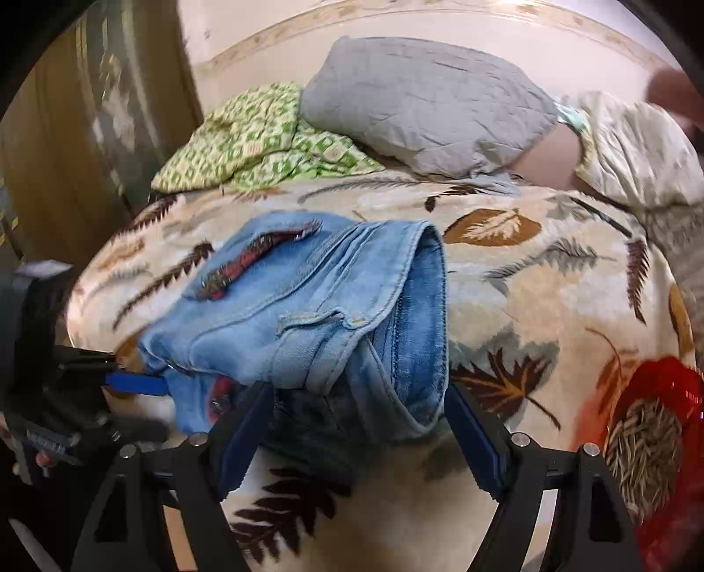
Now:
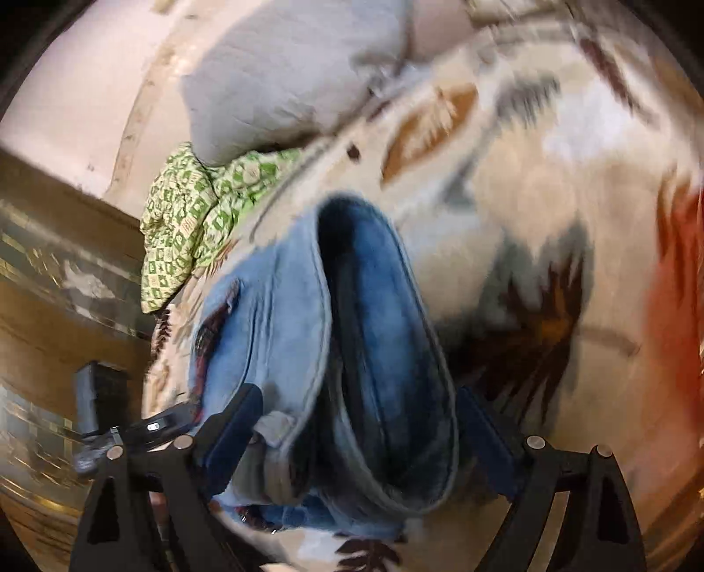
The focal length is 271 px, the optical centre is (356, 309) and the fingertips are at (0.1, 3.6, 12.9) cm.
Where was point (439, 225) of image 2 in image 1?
[481, 289]
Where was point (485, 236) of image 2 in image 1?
[503, 314]
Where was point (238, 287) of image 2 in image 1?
[316, 228]
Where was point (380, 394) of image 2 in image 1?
[399, 355]
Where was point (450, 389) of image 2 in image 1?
[446, 378]
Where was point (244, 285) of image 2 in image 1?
[321, 230]
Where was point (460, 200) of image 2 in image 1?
[498, 285]
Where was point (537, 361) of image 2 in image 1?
[499, 401]
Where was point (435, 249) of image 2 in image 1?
[472, 301]
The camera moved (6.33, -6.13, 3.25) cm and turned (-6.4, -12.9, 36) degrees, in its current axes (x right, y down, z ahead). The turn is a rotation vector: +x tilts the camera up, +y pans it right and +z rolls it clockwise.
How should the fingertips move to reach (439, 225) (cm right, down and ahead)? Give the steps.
Match in image 1: (481, 289)
Lens distortion: too large to triangulate
Depth by eye ≈ 14.7 cm
Right of the camera ≈ 4.8 cm
Down from the camera ≈ -4.9 cm
From the fingertips = (right, down, depth) − fingertips = (4.8, -4.9, 14.7) − (0.1, 3.6, 12.9) = (4.7, -8.5, 1.8) cm
Between the fingers? no
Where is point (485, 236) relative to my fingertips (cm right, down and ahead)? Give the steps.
Match in image 1: (503, 314)
Lens distortion: too large to triangulate
Depth by eye ≈ 13.6 cm
Right of the camera ≈ 7.2 cm
Down from the camera ≈ -4.2 cm
From the fingertips = (right, down, depth) − fingertips = (7.2, -4.2, 13.6) − (0.1, 3.6, 12.9) = (7.1, -7.8, 0.7) cm
Between the fingers? no
